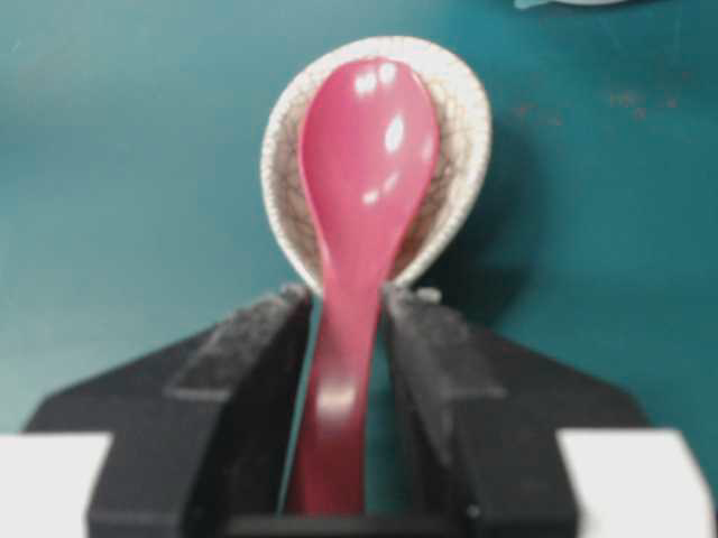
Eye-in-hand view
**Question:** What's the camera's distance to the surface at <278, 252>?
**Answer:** 21.9 centimetres or so.

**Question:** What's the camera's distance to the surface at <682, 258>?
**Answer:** 19.5 centimetres or so.

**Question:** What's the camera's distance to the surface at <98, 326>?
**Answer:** 21.5 centimetres or so.

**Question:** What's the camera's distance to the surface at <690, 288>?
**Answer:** 19.0 centimetres or so.

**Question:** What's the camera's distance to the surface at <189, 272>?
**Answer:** 22.0 centimetres or so.

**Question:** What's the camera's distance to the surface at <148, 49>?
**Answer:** 28.1 centimetres or so.

